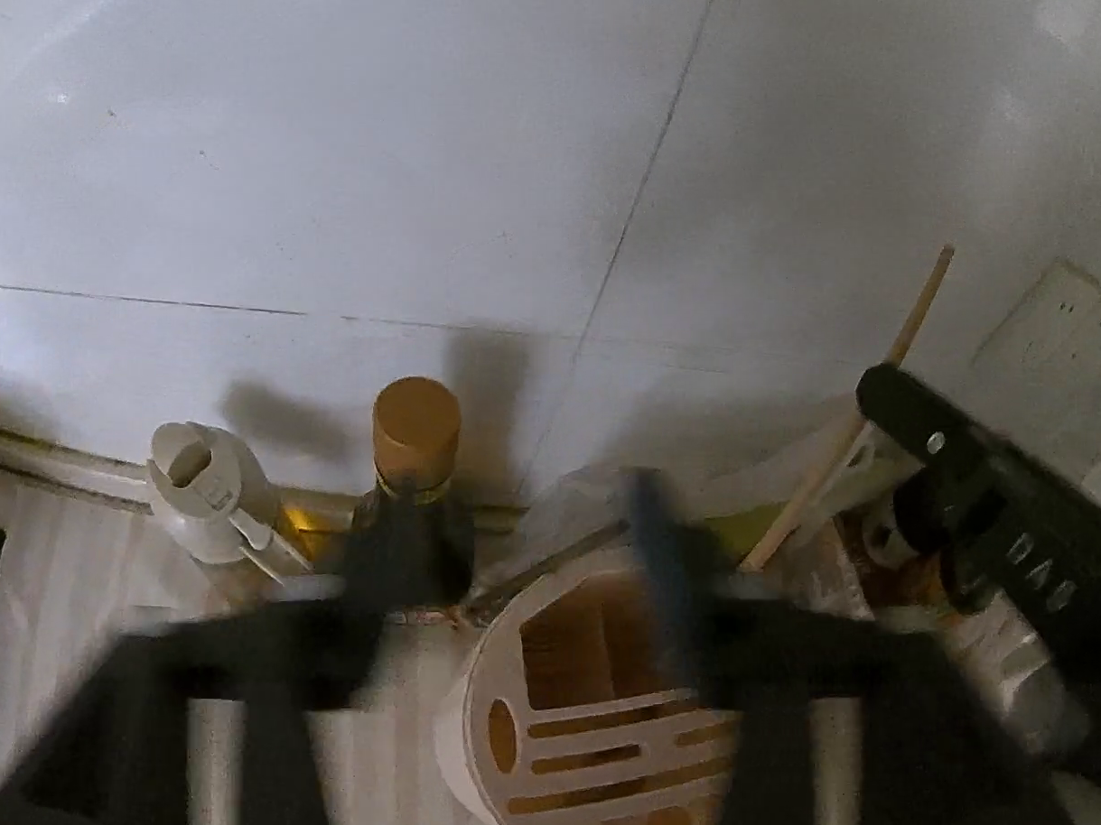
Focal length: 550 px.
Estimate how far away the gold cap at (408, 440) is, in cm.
19.0
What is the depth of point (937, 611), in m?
0.248
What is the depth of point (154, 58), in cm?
11.9
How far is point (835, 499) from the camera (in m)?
0.304
